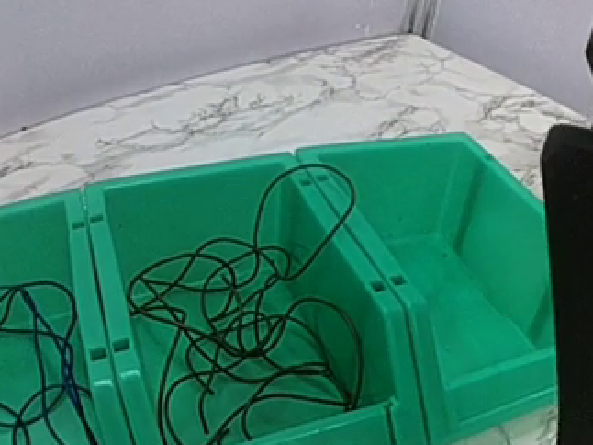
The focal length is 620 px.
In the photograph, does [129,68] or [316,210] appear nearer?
[316,210]

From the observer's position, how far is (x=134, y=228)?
0.34 meters

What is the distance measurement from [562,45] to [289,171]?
0.51 m

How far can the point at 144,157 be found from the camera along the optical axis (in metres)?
0.51

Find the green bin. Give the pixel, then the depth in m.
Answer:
(357,436), 0.248 m

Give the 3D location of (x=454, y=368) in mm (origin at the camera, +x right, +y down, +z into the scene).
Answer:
(87, 81, 329)

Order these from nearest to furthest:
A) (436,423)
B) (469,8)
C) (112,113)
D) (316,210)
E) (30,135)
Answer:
(436,423) < (316,210) < (30,135) < (112,113) < (469,8)

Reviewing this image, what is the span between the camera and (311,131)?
0.56 m

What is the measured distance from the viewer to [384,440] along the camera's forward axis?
25.1 cm

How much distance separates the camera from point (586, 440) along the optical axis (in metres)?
0.08

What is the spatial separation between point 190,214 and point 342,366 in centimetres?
12.0

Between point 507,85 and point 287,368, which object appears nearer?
point 287,368

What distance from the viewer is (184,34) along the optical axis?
0.64 m

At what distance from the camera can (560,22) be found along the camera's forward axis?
0.68m

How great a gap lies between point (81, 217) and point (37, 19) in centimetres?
32.9

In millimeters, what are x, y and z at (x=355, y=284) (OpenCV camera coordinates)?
(26, 27, 275)

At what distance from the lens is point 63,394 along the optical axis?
0.30 meters

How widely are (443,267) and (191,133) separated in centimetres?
26.1
